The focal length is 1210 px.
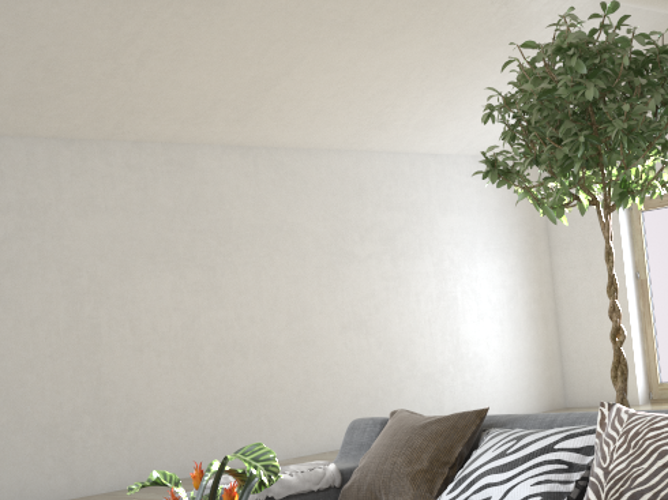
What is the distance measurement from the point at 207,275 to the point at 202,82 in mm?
1704

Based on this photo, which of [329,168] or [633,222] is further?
[633,222]

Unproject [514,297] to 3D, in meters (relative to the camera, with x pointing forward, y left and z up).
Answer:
(12.75, -1.92, -0.51)

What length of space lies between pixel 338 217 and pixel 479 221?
1.90 meters

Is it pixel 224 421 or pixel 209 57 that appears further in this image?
pixel 224 421

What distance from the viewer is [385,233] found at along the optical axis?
38.3 feet

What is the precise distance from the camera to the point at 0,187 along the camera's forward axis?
927 centimetres

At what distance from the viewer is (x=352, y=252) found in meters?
11.4

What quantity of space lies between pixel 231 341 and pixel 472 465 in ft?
22.7

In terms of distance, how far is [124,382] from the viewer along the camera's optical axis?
9.70 m

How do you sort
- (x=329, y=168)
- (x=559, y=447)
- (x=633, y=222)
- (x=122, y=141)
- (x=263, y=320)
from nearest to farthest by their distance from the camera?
(x=559, y=447), (x=122, y=141), (x=263, y=320), (x=329, y=168), (x=633, y=222)

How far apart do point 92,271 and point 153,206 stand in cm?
79

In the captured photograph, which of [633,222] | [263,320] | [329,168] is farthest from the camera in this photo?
[633,222]

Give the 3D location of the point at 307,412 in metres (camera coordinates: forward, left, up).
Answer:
(10.81, 0.23, -1.45)

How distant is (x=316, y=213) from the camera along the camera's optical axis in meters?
11.2

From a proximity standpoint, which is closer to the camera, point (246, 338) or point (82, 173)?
point (82, 173)

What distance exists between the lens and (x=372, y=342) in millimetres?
11405

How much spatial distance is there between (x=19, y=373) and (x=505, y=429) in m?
6.17

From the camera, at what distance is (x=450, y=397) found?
12.0m

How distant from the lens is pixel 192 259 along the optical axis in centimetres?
1025

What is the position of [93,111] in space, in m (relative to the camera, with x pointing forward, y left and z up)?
(9.42, 1.81, 1.05)

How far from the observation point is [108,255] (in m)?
9.76

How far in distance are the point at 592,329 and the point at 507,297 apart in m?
1.00
